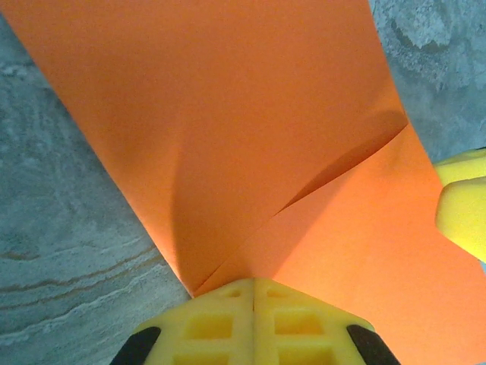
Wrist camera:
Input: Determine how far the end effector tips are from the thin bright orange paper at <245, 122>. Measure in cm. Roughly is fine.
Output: Approximately 5 centimeters
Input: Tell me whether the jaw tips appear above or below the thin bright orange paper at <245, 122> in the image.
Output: Below
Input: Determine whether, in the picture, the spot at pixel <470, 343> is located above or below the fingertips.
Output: Below
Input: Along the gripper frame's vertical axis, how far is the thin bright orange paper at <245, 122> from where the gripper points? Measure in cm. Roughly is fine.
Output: 5 centimeters up
